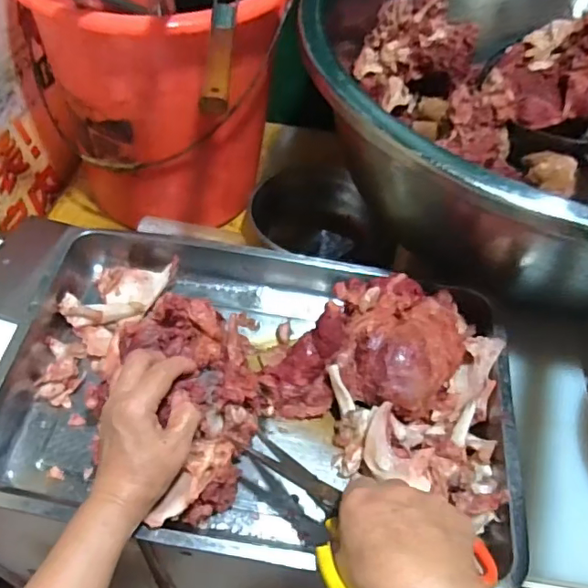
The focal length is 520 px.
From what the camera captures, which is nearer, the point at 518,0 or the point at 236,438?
the point at 236,438

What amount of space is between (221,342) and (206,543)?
0.186 metres

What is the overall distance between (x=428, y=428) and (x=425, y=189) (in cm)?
26.7

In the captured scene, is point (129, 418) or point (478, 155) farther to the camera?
point (478, 155)

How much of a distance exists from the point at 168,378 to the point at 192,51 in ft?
1.381

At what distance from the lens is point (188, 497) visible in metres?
0.392

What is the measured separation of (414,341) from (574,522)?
0.769 ft

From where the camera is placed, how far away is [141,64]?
66.9cm

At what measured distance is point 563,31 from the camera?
0.845 metres

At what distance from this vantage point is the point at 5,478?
0.436 meters

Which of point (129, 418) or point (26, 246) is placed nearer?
point (129, 418)

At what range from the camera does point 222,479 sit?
0.410m

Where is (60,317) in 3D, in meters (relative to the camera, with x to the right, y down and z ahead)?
(-0.265, 0.030, 0.568)

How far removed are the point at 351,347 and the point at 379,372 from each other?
40mm

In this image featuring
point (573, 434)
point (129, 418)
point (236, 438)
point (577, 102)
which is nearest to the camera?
point (129, 418)

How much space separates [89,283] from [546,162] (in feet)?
1.930

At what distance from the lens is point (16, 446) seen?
18.20 inches

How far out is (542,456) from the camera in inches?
21.50

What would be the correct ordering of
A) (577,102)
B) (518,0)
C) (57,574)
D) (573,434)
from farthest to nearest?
(518,0)
(577,102)
(573,434)
(57,574)

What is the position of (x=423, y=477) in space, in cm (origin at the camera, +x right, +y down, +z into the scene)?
(11.2, 16.5, 44.4)

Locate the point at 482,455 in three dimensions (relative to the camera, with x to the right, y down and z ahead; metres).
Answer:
(0.172, 0.154, 0.479)

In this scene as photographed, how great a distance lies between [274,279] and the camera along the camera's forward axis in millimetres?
654

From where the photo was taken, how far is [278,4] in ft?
2.328
